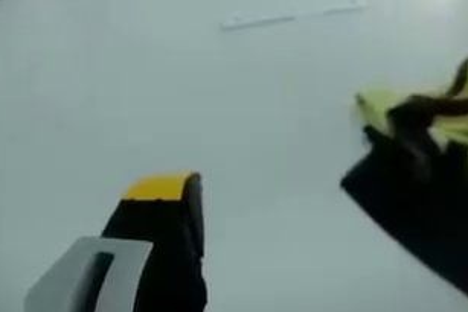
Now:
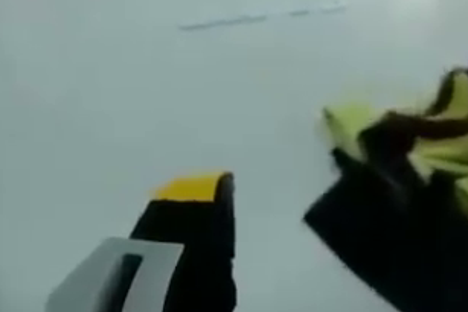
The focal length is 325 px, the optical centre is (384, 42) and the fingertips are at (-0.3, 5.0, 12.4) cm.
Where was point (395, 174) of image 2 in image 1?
[419, 145]
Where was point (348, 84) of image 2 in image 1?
[373, 74]
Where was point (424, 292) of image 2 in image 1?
[441, 246]
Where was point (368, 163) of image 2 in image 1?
[395, 137]
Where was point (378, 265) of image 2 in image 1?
[403, 224]
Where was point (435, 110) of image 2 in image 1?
[452, 92]
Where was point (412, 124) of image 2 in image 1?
[432, 103]
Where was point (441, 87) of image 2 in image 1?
[457, 73]
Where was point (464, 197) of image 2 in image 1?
out of view
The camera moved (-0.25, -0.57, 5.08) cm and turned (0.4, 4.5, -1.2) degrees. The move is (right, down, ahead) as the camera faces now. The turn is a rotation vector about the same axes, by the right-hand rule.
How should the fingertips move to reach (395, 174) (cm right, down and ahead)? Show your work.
Same point in image 1: (419, 145)
Lens distortion: too large to triangulate
Depth ≈ 23.6 cm
Right of the camera ≈ 0.9 cm
Down from the camera ≈ 10.2 cm
Offset = (right, down, depth) − fingertips = (0.9, 10.2, 23.6) − (-0.3, 5.0, 12.4) = (1.2, 5.2, 11.2) cm
Between the fingers? no
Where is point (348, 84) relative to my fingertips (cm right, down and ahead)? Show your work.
Same point in image 1: (373, 74)
Lens distortion: small
Corrected for the turn = (373, 74) rotated by (-0.4, -4.5, 1.2) degrees = (347, 76)
Disparity in y = 76 − 84 = -8 px, too small to triangulate
Depth ≈ 38.0 cm
Right of the camera = (x − centre x) × depth ÷ focal length = (348 − 384) × 38.0 ÷ 325 = -4.2 cm
Down from the camera = (y − centre y) × depth ÷ focal length = (84 − 42) × 38.0 ÷ 325 = 4.9 cm
Offset = (right, down, depth) − fingertips = (-4.2, 4.9, 38.0) − (-0.3, 5.0, 12.4) = (-3.9, -0.1, 25.6) cm
Between the fingers? no
